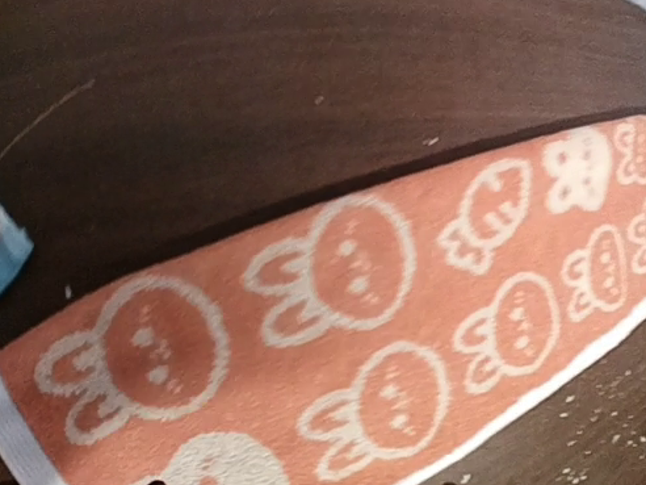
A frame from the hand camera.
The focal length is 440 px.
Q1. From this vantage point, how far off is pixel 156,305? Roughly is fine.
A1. 14 centimetres

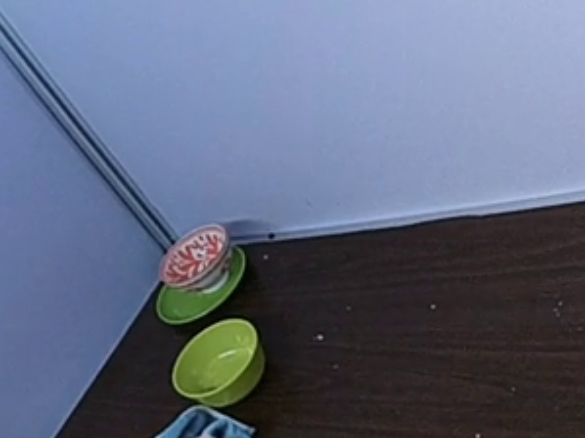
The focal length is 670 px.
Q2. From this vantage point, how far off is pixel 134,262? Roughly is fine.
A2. 108 centimetres

